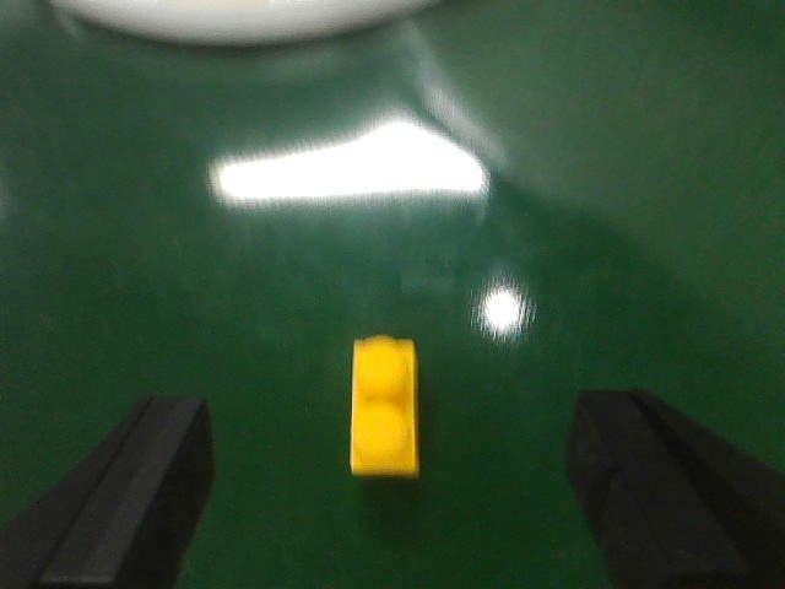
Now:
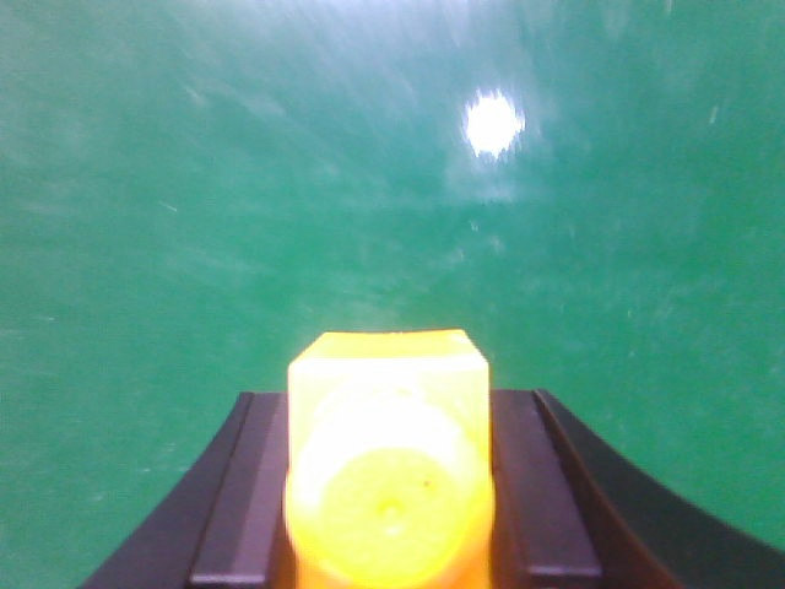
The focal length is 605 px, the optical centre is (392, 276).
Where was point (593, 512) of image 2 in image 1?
on the gripper
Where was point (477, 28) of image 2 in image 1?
[424, 221]
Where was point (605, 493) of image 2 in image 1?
on the gripper
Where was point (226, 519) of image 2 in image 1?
on the gripper
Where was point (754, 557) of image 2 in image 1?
on the gripper
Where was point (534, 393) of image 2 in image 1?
on the gripper
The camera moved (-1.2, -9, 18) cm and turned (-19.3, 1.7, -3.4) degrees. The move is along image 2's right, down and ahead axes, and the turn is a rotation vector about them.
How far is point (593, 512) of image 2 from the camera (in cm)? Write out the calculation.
Match in image 1: it moves with the camera, so can't triangulate
Depth by eye: about 8.3 cm
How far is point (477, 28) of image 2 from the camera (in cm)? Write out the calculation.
Match in image 1: (424, 221)
Lens distortion: small
With the camera's turn undone = (424, 221) rotated by (19.3, -1.7, 3.4) degrees = (418, 2)
Parallax in x = 418 - 477 = -59 px
Pixels from centre = 418 - 392 = 26 px
Depth = (focal length * move right - pixels from centre * move ahead) / parallax = (605 * (-1.2) - 26 * 18) / (-59) = (-726 - 468) / (-59) = -1194 / (-59) = 20.2 cm
